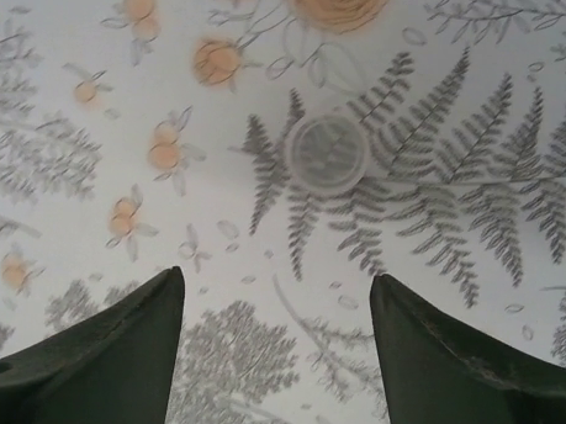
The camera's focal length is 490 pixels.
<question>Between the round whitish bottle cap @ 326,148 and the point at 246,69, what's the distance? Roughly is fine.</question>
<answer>Looks like 5 cm.</answer>
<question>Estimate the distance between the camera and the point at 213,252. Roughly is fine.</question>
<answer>Roughly 21 cm from the viewpoint.</answer>
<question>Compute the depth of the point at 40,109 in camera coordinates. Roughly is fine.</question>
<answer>Roughly 21 cm from the viewpoint.</answer>
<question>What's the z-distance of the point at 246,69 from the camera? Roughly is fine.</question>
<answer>It's about 19 cm away.</answer>
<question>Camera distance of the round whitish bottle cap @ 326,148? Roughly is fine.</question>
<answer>Around 20 cm.</answer>
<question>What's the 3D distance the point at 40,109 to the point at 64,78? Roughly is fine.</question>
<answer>Roughly 2 cm in a straight line.</answer>
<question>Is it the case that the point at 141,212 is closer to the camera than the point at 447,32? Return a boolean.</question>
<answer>false</answer>
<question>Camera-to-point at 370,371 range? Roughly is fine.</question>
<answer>About 21 cm.</answer>
